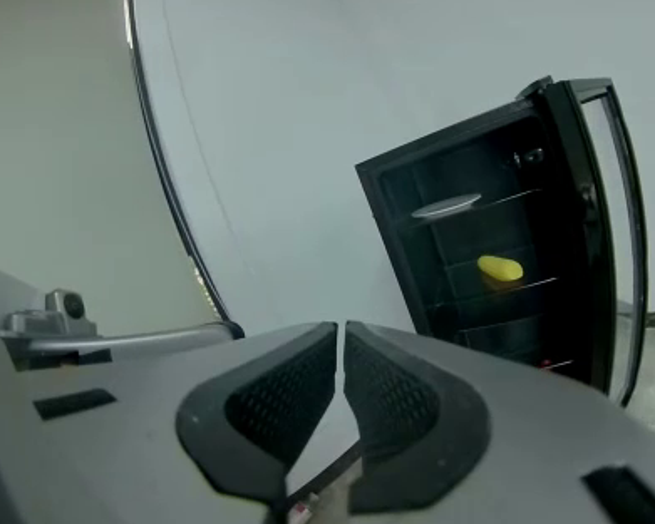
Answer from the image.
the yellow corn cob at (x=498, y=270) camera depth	539 mm
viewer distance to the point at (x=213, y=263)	695 mm
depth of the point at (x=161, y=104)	584 mm
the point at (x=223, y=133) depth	691 mm
